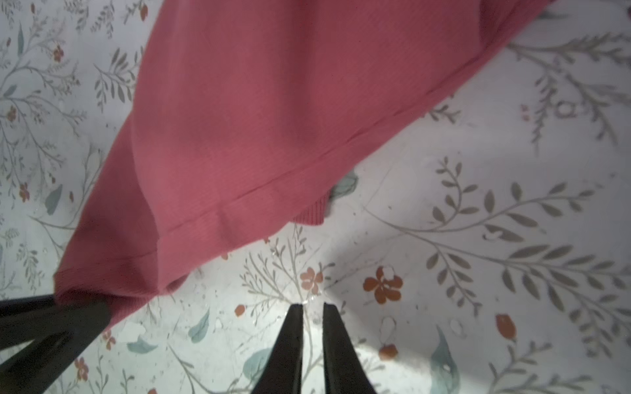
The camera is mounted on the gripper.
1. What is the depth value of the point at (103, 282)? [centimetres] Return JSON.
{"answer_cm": 12.9}
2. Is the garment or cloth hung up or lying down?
It is lying down, spread loosely over the floral surface.
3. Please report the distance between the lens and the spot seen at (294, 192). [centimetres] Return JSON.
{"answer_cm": 9.6}
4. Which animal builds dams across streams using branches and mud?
A beaver
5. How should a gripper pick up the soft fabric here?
Pinch an edge and lift gently.
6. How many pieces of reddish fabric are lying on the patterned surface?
One
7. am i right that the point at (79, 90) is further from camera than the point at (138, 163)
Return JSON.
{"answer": true}
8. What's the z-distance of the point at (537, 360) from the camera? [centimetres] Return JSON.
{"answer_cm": 8.6}
